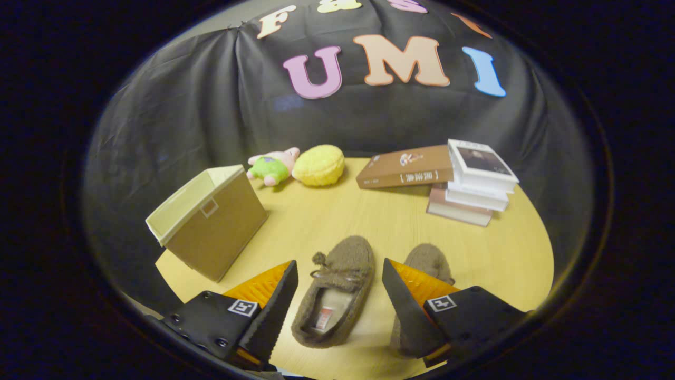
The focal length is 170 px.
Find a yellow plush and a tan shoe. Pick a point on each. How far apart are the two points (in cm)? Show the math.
Yellow plush: pixel (319, 164), depth ~ 48.5 cm
Tan shoe: pixel (329, 286), depth ~ 19.8 cm
Difference in the image plane ~ 24.5 cm
Depth difference = 48.5 - 19.8 = 28.7 cm
Total distance = sqrt(difference in the image plane**2 + depth difference**2) = sqrt(24.5**2 + 28.7**2) = 37.7 cm
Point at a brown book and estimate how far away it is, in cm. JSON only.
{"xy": [420, 165], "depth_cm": 39.4}
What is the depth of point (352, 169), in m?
0.59
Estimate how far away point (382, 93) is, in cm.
57.1
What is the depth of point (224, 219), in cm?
30.8
